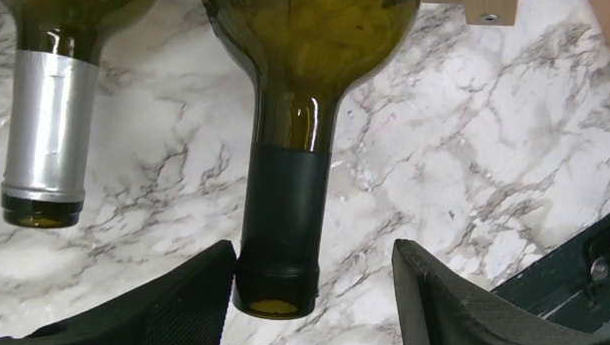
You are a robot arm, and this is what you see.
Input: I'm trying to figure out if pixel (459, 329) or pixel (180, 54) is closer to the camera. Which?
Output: pixel (459, 329)
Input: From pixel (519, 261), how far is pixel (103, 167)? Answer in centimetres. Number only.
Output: 38
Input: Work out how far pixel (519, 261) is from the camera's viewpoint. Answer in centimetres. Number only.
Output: 41
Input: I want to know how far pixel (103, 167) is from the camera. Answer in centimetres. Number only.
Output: 27
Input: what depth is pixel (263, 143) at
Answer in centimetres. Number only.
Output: 13
